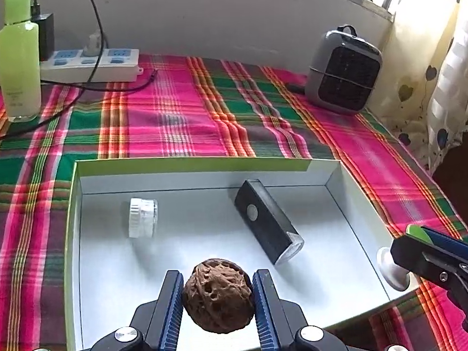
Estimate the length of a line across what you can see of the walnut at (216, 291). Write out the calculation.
Physical span ≈ 3.1 cm
Opposite edges: (213, 258), (222, 334)
Span in pixels = sqrt((222 - 213)^2 + (334 - 258)^2) = 77 px
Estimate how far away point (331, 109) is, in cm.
43.9
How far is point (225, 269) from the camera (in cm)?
11.4
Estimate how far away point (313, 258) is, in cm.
22.5
